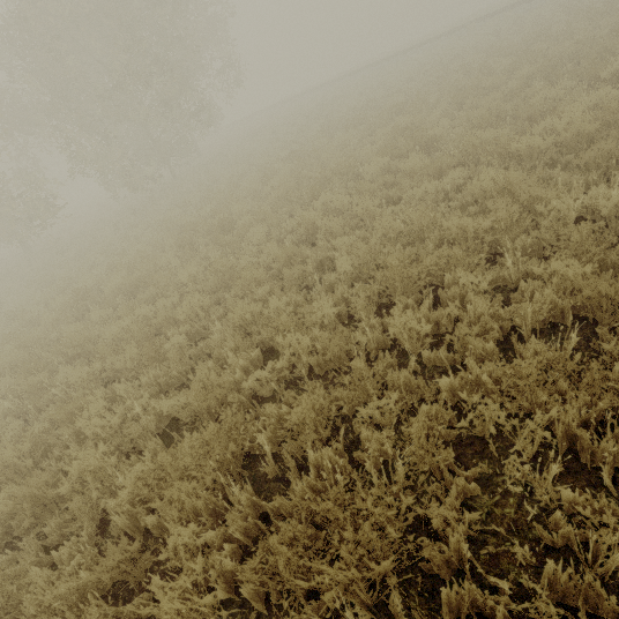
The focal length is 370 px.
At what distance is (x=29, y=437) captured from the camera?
515cm

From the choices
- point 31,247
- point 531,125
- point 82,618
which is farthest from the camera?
point 31,247

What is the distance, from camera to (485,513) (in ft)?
9.56

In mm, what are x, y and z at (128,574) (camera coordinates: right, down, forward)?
(-1662, 2428, 3278)

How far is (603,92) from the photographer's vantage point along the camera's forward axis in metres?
7.34

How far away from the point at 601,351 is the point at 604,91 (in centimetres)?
648

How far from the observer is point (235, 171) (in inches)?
687

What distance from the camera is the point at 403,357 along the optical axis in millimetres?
4522

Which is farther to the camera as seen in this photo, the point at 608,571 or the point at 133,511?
the point at 133,511

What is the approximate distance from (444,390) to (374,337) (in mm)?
1201

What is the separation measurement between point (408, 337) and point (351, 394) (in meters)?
0.99

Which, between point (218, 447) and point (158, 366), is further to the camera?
point (158, 366)

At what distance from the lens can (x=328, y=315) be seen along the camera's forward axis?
17.2 feet

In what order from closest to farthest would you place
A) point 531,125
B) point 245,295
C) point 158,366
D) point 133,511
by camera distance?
1. point 133,511
2. point 158,366
3. point 245,295
4. point 531,125

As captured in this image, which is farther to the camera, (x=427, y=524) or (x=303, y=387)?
(x=303, y=387)

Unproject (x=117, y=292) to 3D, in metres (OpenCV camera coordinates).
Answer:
(-5.25, -0.46, 9.74)

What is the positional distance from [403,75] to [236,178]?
38.5ft

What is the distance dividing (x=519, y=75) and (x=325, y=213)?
778cm

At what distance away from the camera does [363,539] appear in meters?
2.55

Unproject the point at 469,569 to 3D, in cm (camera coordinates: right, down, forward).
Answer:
(111, 183, 266)

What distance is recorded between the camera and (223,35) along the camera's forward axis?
27.5 m

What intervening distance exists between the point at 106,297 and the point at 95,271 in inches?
121

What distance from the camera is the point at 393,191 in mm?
7827
